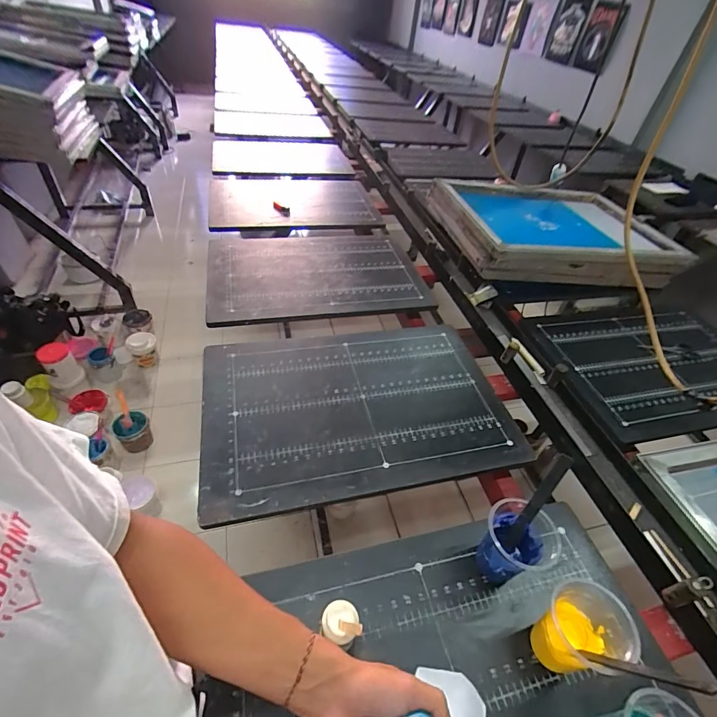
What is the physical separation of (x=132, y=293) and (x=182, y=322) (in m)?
0.294

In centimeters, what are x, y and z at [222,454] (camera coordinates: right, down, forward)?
(-23.5, 16.6, 65.6)

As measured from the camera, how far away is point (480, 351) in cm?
103.5

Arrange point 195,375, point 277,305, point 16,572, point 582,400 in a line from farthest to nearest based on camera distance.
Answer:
point 195,375, point 277,305, point 582,400, point 16,572

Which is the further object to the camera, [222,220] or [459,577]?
[222,220]

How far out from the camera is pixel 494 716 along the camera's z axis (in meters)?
0.450

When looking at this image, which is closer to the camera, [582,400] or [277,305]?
[582,400]

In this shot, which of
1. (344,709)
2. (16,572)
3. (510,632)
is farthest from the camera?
(510,632)

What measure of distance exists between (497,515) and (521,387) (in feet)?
1.118

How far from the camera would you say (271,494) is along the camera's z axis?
611 millimetres

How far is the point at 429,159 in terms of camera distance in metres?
1.769

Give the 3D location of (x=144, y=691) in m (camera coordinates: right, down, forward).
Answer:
(-0.154, 0.240, 0.274)

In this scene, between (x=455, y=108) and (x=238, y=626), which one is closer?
(x=238, y=626)

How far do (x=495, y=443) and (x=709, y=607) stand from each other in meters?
0.356

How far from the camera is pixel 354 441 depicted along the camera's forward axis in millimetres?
698

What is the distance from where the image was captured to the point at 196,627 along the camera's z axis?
1.107 ft

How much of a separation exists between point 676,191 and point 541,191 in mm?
866

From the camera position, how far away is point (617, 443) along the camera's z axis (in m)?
0.746

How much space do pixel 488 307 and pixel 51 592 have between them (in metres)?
0.976

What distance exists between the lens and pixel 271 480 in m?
0.631

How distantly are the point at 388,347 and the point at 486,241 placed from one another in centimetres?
38.2

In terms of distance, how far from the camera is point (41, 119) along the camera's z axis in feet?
4.249

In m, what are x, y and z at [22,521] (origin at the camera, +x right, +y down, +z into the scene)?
(-0.195, 0.095, 0.222)
